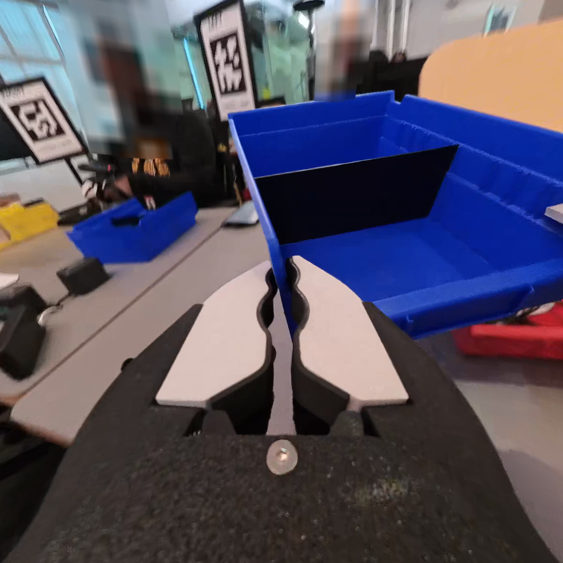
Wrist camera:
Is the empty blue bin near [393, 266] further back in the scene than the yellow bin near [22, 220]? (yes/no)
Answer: No
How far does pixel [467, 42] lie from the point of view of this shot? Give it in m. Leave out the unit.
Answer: 0.436
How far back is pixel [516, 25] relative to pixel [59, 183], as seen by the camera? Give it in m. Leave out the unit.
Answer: 0.737
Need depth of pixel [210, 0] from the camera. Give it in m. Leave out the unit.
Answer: 4.130
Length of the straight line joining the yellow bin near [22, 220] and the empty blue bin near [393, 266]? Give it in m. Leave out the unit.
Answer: 1.357
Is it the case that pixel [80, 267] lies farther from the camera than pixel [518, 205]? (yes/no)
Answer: Yes
